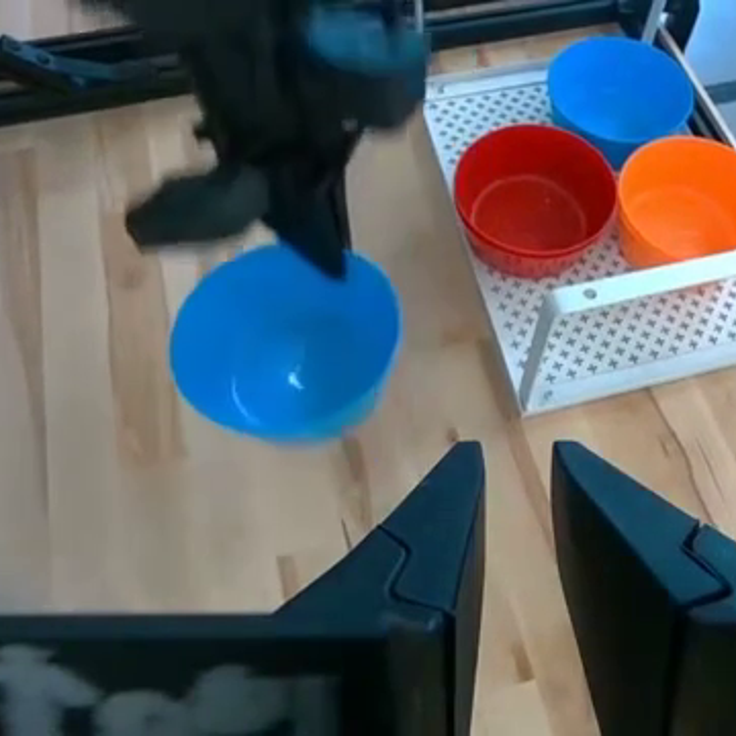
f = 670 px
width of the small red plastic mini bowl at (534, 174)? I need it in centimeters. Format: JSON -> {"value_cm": 11.9}
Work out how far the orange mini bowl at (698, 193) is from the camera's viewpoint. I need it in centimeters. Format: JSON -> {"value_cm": 52.9}
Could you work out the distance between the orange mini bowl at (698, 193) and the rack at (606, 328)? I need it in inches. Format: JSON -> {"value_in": 5.6}
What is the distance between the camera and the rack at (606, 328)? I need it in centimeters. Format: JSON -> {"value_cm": 49.1}
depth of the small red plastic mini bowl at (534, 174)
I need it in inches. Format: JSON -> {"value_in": 20.9}
